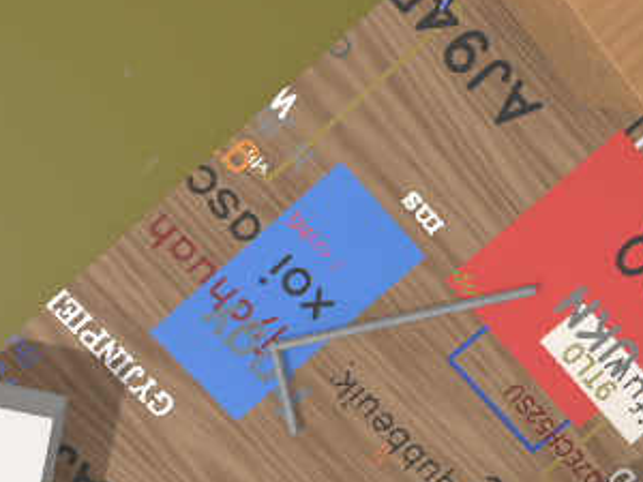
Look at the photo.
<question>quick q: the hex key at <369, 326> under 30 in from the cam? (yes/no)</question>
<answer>yes</answer>
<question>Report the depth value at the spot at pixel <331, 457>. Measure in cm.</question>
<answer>Relative to the camera, the spot at pixel <331, 457> sits at a depth of 32.7 cm.</answer>
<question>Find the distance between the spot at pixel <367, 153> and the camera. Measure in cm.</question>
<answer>The camera sees the spot at pixel <367, 153> at a depth of 31.0 cm.</answer>
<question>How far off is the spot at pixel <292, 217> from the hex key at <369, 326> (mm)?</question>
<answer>The hex key at <369, 326> and the spot at pixel <292, 217> sit about 41 mm from each other.</answer>
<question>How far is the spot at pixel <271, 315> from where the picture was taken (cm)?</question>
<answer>The spot at pixel <271, 315> sits 31.8 cm from the camera.</answer>
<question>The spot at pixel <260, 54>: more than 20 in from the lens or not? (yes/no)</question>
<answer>no</answer>
